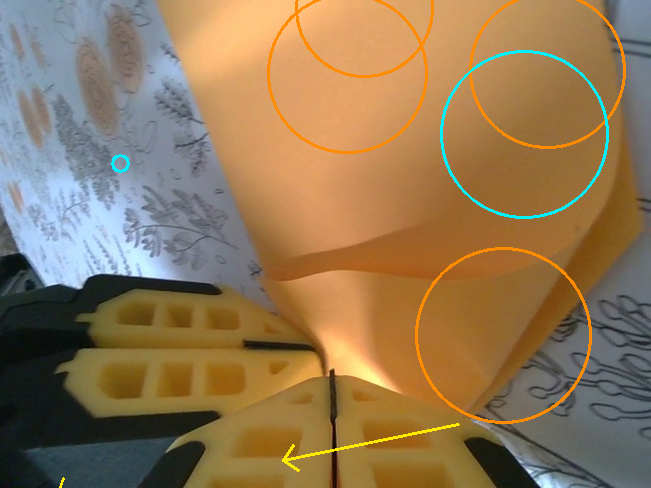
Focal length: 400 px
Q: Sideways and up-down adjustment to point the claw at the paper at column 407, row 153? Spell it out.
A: Right: one centimetre / up: five centimetres
